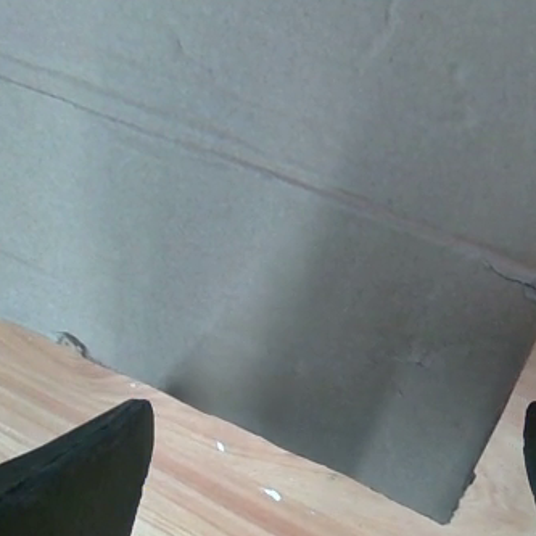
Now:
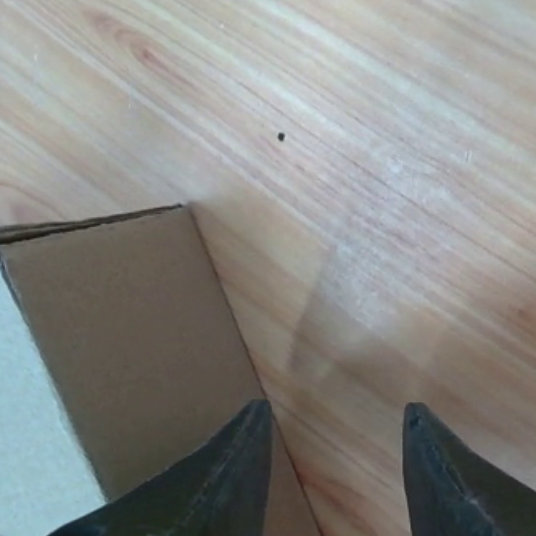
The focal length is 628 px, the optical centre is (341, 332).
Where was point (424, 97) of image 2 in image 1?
out of view
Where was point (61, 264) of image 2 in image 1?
out of view
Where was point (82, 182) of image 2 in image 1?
out of view
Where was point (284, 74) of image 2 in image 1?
out of view
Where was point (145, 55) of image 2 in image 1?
out of view
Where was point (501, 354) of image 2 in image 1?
out of view
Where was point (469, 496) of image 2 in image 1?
on the gripper
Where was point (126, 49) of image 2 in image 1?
out of view
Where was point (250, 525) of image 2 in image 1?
on the gripper
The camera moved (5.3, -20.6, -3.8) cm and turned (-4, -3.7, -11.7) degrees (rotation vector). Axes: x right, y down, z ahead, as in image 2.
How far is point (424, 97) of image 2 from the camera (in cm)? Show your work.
Same point in image 1: out of view, so can't triangulate
Estimated depth ≈ 13.5 cm
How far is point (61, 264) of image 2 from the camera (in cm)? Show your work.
Same point in image 1: out of view, so can't triangulate
Estimated depth ≈ 12.5 cm
